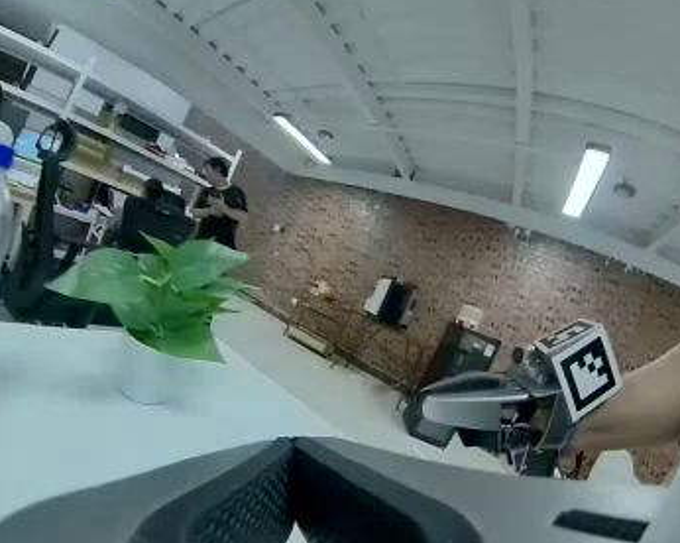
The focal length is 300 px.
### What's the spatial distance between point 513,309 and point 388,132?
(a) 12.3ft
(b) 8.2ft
b

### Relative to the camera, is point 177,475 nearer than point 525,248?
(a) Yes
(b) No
a

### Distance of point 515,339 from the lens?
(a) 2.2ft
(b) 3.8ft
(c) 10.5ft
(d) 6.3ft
c

